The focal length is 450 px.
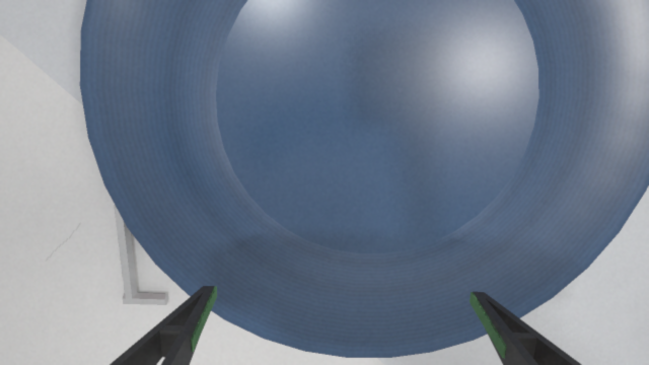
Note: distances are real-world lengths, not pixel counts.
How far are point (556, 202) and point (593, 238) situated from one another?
1.03 inches

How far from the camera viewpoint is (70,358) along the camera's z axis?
0.889 feet

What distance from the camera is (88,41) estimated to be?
19.4cm

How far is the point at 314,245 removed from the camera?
241mm

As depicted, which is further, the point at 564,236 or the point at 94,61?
the point at 564,236

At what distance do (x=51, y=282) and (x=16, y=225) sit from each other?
37 mm

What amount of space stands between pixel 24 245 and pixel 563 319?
0.998 feet

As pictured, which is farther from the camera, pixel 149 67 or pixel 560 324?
pixel 560 324

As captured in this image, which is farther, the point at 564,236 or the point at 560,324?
the point at 560,324

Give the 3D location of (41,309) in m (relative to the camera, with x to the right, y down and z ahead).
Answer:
(-0.162, 0.073, 0.260)

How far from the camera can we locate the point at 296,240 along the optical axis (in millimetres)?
239

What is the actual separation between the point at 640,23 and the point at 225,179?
200 millimetres

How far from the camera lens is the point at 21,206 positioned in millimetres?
239

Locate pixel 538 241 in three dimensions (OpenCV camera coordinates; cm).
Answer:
(10.9, 3.0, 23.2)

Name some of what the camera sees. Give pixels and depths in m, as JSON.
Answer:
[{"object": "plate", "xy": [369, 155], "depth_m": 0.225}, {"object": "hex key", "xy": [130, 270], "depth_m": 0.246}]

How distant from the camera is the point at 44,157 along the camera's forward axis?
231mm

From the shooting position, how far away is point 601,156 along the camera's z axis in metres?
0.217

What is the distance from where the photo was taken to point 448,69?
21.2 centimetres
